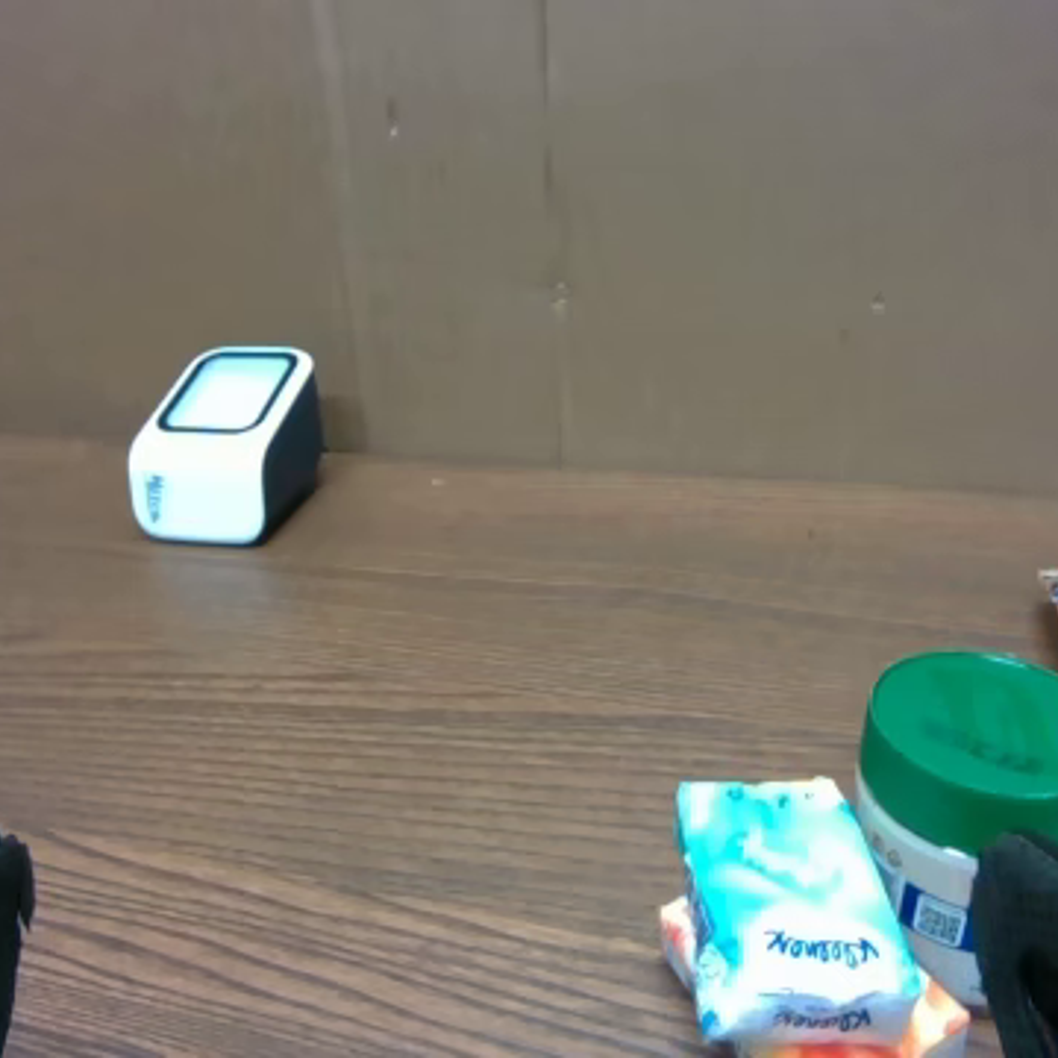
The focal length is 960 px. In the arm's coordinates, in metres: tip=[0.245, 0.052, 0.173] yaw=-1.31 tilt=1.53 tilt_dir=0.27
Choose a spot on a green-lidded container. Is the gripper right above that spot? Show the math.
Green-lidded container: at (991, 753)
Spot straight below the gripper: below the image
Offset right in the image: about 0.122 m
Offset up in the image: about 0.134 m
Image right, in the arm's axes = (cos(yaw), sin(yaw)) = (cos(-1.31), sin(-1.31)) = (0.258, -0.966)
Image up, in the arm's axes = (-sin(yaw), cos(yaw)) = (0.966, 0.258)
Move = offset right * image right + offset up * image up = 0.122 * (0.258, -0.966) + 0.134 * (0.966, 0.258) = (0.161, -0.083) m
Target = tip + move = (0.245, 0.052) + (0.161, -0.083) = (0.406, -0.031) m
Length of the move = sqrt(0.161^2 + (-0.083)^2) = 0.181 m
Lined up (within 0.02 m)? 0.181 >= 0.02, so no
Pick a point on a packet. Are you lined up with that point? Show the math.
Packet: at (803, 956)
Spot straight below the gripper: below the image
Offset right in the image: about 0.064 m
Offset up in the image: about 0.097 m
Image right, in the arm's axes = (cos(yaw), sin(yaw)) = (cos(-1.31), sin(-1.31)) = (0.258, -0.966)
Image up, in the arm's axes = (-sin(yaw), cos(yaw)) = (0.966, 0.258)
Move = offset right * image right + offset up * image up = 0.064 * (0.258, -0.966) + 0.097 * (0.966, 0.258) = (0.110, -0.037) m
Target = tip + move = (0.245, 0.052) + (0.110, -0.037) = (0.355, 0.015) m
Length of the move = sqrt(0.110^2 + (-0.037)^2) = 0.116 m
Lined up (within 0.02 m)? 0.116 >= 0.02, so no
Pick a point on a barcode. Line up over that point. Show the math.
Barcode: at (941, 924)
Spot straight below the gripper: below the image
Offset right in the image: about 0.109 m
Offset up in the image: about 0.116 m
Image right, in the arm's axes = (cos(yaw), sin(yaw)) = (cos(-1.31), sin(-1.31)) = (0.258, -0.966)
Image up, in the arm's axes = (-sin(yaw), cos(yaw)) = (0.966, 0.258)
Move = offset right * image right + offset up * image up = 0.109 * (0.258, -0.966) + 0.116 * (0.966, 0.258) = (0.140, -0.075) m
Target = tip + move = (0.245, 0.052) + (0.140, -0.075) = (0.385, -0.023) m
Length of the move = sqrt(0.140^2 + (-0.075)^2) = 0.159 m
Lined up before moving (within 0.02 m)? 0.159 >= 0.02, so no
